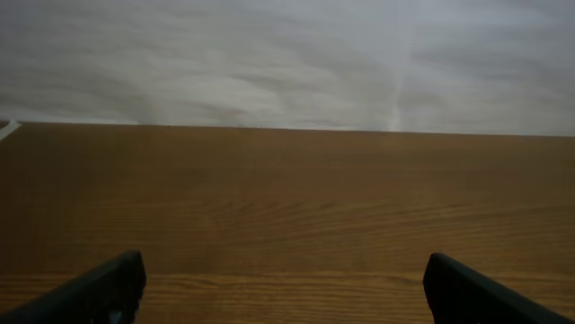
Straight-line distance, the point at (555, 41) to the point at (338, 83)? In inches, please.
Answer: 17.0 inches.
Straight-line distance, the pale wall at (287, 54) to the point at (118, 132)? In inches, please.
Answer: 14.9 inches.
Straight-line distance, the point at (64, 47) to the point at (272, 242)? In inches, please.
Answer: 21.8 inches.
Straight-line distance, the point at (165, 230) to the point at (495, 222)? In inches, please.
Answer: 17.1 inches.
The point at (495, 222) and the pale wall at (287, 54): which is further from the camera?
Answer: The pale wall at (287, 54).
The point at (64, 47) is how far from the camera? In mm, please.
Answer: 552 millimeters.
